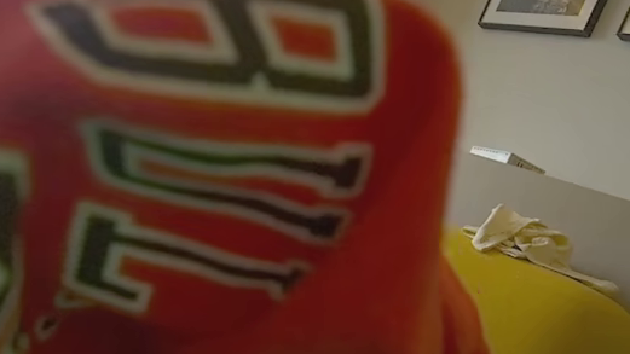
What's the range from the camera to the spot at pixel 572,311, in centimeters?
96.4 centimeters
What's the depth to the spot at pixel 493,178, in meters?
1.492 meters
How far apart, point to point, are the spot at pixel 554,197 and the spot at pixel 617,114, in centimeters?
43.3 centimeters
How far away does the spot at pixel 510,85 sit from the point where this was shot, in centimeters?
190.0 centimeters
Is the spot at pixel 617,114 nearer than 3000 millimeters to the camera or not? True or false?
True
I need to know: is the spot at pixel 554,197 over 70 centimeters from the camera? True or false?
True
